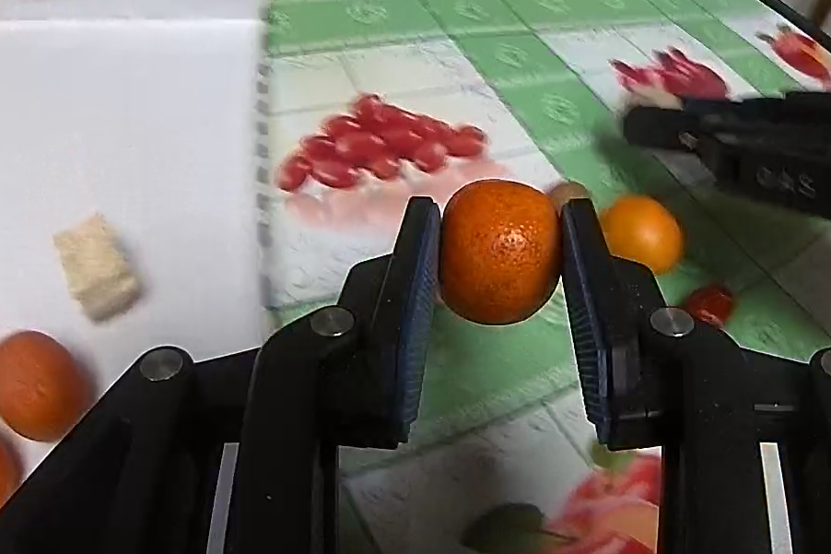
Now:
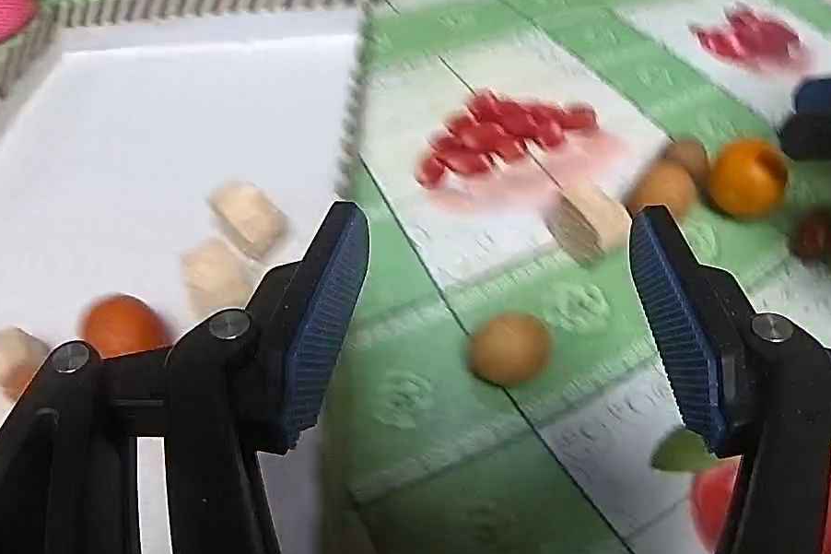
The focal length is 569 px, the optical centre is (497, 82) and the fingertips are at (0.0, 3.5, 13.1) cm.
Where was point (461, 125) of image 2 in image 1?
[338, 130]
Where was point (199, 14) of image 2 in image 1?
out of view
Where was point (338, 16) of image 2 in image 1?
out of view
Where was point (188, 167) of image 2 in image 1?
[57, 154]
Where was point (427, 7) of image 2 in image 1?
out of view
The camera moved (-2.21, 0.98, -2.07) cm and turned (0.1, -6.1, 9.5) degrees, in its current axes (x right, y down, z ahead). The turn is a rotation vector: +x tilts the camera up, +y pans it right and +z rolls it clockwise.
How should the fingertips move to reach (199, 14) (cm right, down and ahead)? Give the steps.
Match in image 1: out of view, so can't triangulate
Depth ≈ 30.9 cm
Right of the camera ≈ -18.0 cm
Down from the camera ≈ -4.1 cm
Offset = (right, down, depth) - fingertips = (-18.0, -4.1, 30.9) - (0.0, 3.5, 13.1) = (-18.0, -7.6, 17.8) cm
Between the fingers? no
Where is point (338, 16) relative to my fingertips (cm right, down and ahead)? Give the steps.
Match in image 1: out of view, so can't triangulate
Depth ≈ 31.7 cm
Right of the camera ≈ -9.1 cm
Down from the camera ≈ -3.8 cm
Offset = (right, down, depth) - fingertips = (-9.1, -3.8, 31.7) - (0.0, 3.5, 13.1) = (-9.1, -7.3, 18.6) cm
Between the fingers? no
